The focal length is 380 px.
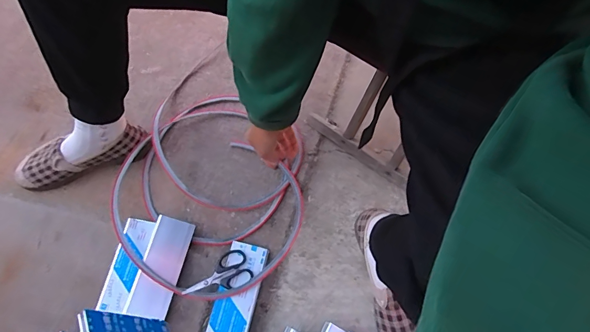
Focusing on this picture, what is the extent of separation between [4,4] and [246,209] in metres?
0.899

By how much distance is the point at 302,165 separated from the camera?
75.0 centimetres

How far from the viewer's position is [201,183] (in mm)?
748

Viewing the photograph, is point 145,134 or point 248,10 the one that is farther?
point 145,134

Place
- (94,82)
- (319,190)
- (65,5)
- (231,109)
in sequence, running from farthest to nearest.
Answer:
(231,109), (319,190), (94,82), (65,5)

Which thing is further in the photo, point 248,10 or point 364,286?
point 364,286

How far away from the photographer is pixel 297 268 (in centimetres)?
68.3

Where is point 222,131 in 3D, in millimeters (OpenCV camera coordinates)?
(-149, -71, 789)

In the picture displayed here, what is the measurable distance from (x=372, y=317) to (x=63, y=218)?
0.595m

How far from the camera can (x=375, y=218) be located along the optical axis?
1.983 ft

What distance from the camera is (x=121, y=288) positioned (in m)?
0.650

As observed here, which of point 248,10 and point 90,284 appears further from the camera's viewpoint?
point 90,284

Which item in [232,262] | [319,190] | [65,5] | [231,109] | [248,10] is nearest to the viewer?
[248,10]

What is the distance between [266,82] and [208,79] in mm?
412

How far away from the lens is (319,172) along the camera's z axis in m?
0.751

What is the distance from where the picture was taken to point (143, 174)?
75.7 centimetres

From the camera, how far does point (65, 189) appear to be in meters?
0.755

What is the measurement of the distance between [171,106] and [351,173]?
41.1 cm

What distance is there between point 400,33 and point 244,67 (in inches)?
7.56

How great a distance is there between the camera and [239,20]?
40.3 cm

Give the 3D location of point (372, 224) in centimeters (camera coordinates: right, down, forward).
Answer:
(12.1, 9.1, 59.4)

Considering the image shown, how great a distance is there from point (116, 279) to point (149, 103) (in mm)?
381

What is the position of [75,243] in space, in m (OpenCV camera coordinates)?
(-0.402, 0.142, 0.702)
